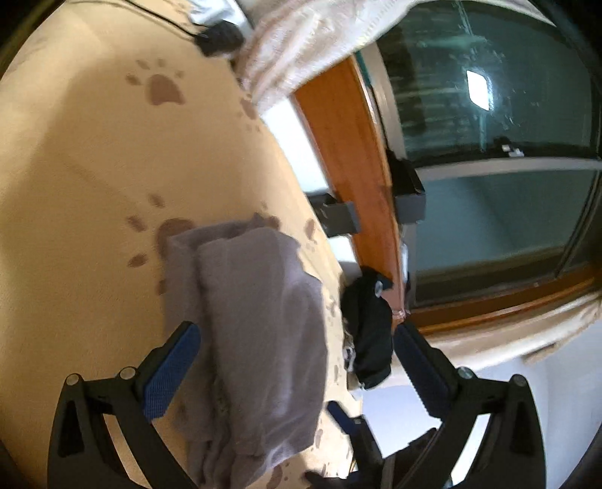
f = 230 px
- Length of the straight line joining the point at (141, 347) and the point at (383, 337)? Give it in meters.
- Roughly 0.551m.
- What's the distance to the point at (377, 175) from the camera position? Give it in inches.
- Roughly 15.1in.
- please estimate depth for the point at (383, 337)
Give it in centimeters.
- Roughly 53.5cm.
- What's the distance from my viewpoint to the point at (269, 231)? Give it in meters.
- Roughly 0.220m.
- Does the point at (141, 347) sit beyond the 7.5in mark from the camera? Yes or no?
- No.
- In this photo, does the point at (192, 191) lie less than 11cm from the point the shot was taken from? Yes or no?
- No.
